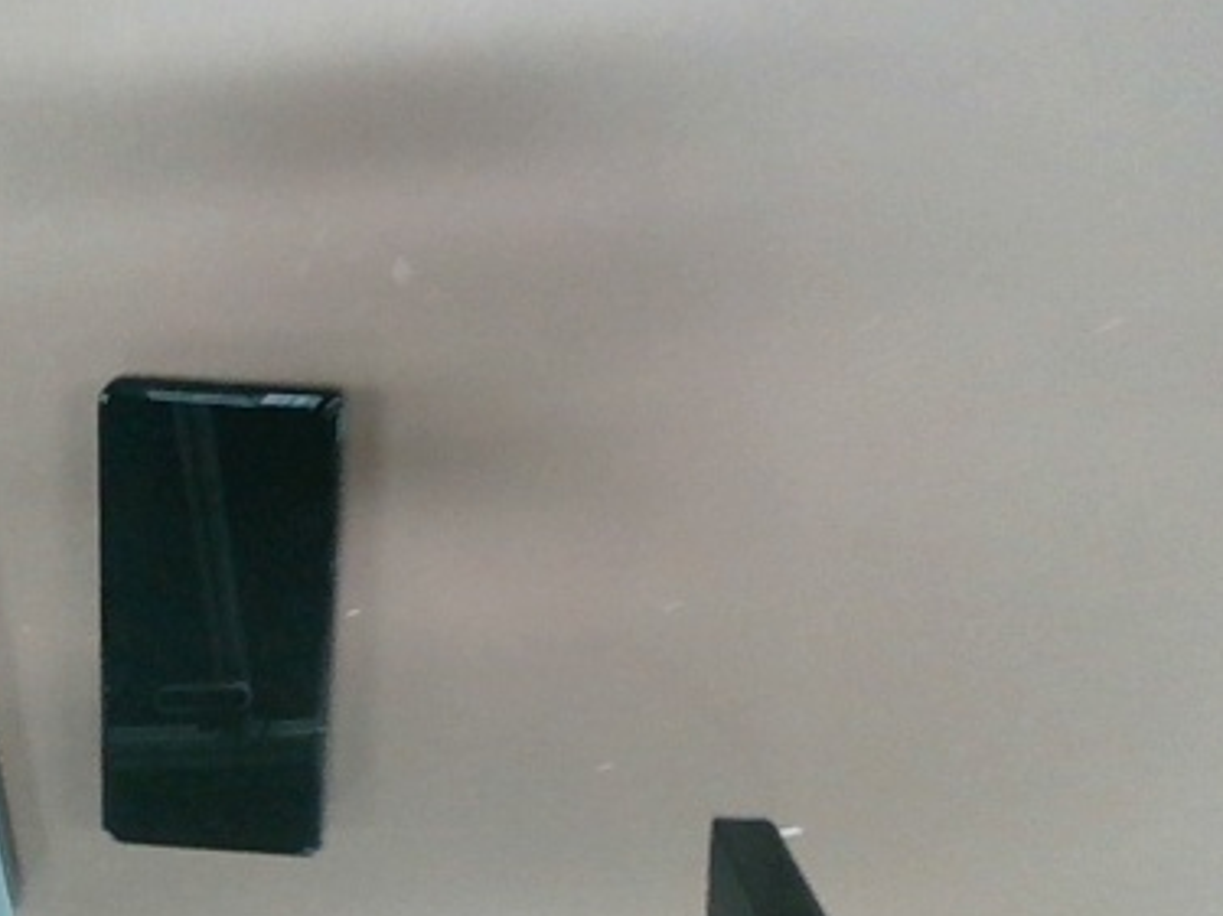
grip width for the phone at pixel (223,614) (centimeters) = 7.1
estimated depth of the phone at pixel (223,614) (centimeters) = 38.6
